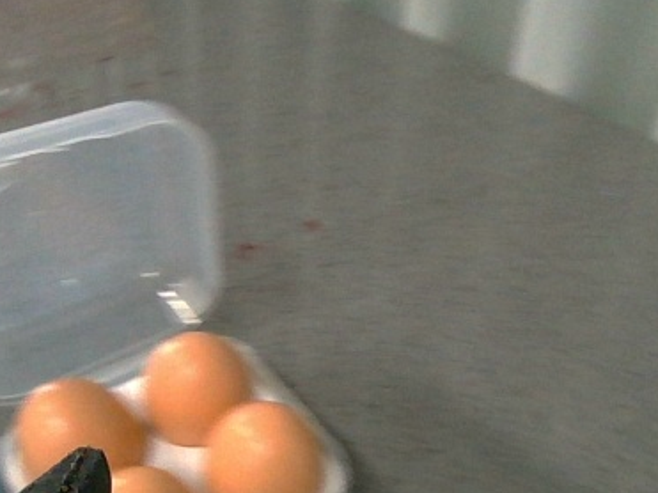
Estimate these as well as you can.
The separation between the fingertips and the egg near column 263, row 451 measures 132 millimetres.
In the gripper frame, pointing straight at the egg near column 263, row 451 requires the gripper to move down.
